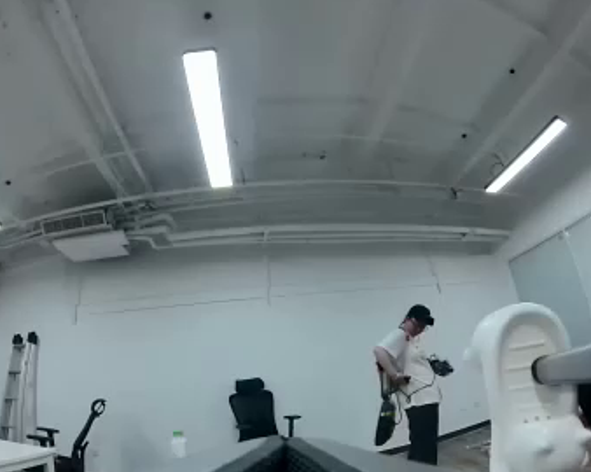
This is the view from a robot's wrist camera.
[INFO] lens-to-pixel (x=240, y=254) distance (feet): 11.5
[INFO] estimated depth of pixel (x=394, y=124) (feet): 10.9
[INFO] straight-line distance pixel (x=299, y=118) to pixel (x=208, y=315) (feet): 8.4
[INFO] pixel (x=301, y=284) camera distance (feet): 11.2
